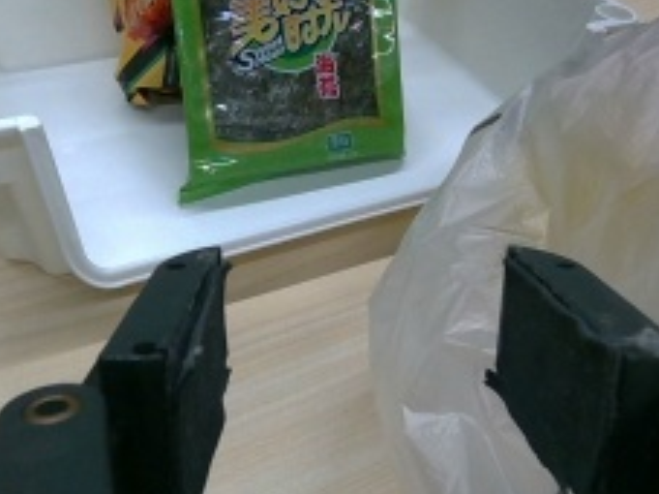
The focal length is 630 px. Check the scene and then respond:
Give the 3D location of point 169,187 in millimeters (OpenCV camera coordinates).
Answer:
(-74, -27, 289)

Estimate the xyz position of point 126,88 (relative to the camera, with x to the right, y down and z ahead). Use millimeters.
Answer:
(-102, -79, 312)

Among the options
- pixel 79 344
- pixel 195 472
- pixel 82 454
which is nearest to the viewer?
pixel 82 454

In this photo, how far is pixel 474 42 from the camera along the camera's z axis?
377mm

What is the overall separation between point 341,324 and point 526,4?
20.8cm

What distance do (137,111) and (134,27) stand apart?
0.153 feet

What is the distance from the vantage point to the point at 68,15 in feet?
1.118

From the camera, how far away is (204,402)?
85 mm

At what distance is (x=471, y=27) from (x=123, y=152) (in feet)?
0.706

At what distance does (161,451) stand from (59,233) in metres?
0.152

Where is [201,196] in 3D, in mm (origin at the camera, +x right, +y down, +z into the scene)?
(-57, -23, 279)

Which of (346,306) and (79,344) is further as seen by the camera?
(346,306)

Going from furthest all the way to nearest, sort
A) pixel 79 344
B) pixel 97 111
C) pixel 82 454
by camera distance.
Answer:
pixel 97 111 > pixel 79 344 > pixel 82 454

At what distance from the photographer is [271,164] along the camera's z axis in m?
0.282

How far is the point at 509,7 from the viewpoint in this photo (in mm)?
347

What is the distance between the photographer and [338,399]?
222 millimetres

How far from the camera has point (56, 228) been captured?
204 mm

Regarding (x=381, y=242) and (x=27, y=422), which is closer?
(x=27, y=422)

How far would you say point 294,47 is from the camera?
277mm

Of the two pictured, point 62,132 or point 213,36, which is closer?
point 213,36

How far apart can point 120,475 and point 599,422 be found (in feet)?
0.188

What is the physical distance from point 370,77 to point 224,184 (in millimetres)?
84

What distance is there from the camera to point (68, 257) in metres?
0.209
